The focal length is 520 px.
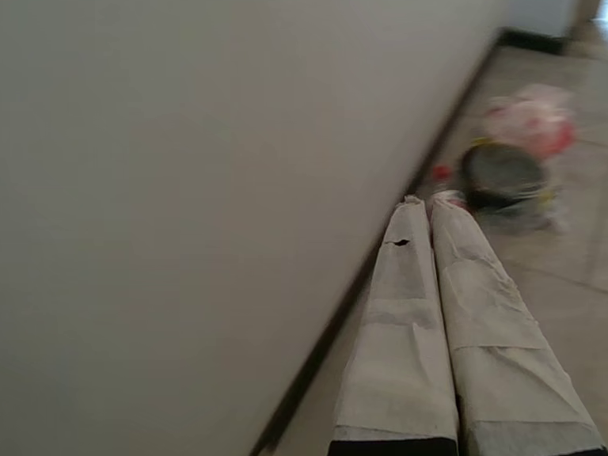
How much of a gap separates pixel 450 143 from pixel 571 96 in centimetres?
36.1

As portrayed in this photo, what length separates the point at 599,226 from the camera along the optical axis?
91.5 centimetres

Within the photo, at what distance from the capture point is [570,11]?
1.31 m

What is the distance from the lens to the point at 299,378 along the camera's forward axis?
0.78 m

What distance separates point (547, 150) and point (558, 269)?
0.973 feet

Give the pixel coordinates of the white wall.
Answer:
[153, 187]

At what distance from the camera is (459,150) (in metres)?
1.12

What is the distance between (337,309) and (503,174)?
42.4 centimetres

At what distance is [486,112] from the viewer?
1.20 meters

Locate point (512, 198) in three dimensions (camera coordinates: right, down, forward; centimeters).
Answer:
(39.4, -5.6, 93.4)

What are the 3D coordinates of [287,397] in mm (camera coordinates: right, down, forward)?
(-21, 246, 756)

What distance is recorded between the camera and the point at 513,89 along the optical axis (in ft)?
4.12

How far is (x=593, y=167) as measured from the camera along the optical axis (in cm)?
102.3

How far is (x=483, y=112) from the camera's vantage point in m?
1.20
